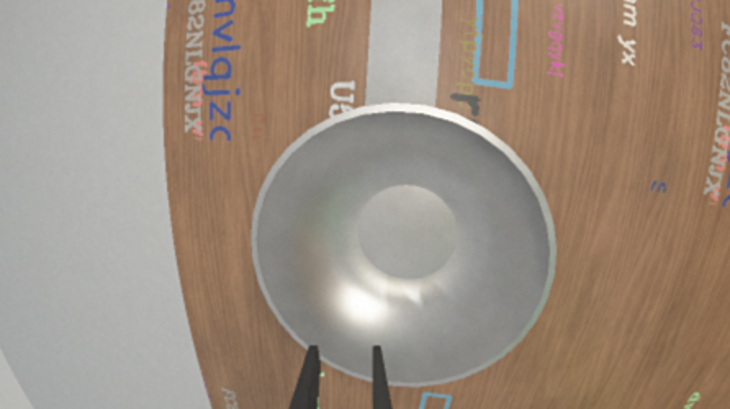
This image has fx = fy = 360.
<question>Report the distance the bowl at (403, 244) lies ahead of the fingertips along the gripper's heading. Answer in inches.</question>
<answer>3.6 inches.</answer>
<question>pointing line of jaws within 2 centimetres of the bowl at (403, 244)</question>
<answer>No.</answer>
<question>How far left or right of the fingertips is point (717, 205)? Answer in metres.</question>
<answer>0.228 metres right.</answer>
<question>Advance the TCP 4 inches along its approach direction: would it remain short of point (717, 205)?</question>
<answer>No.</answer>
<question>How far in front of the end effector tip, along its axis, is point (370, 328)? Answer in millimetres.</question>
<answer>69 millimetres.</answer>
